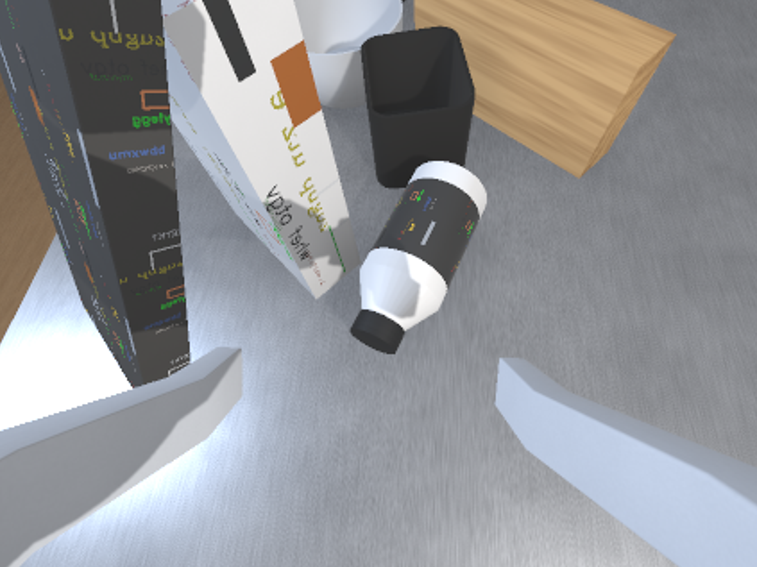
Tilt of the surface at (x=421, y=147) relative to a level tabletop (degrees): 90°
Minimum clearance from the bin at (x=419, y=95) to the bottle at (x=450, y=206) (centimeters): 2 centimetres
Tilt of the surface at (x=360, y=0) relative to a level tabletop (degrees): 86°
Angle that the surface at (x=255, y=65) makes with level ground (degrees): 90°
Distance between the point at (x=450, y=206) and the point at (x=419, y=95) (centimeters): 15 centimetres
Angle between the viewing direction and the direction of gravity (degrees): 27°
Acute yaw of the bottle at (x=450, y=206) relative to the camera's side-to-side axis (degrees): 64°
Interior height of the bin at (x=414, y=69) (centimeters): 6 centimetres
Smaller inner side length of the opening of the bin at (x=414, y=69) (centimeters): 7 centimetres
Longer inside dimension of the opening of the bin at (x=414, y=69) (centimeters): 8 centimetres
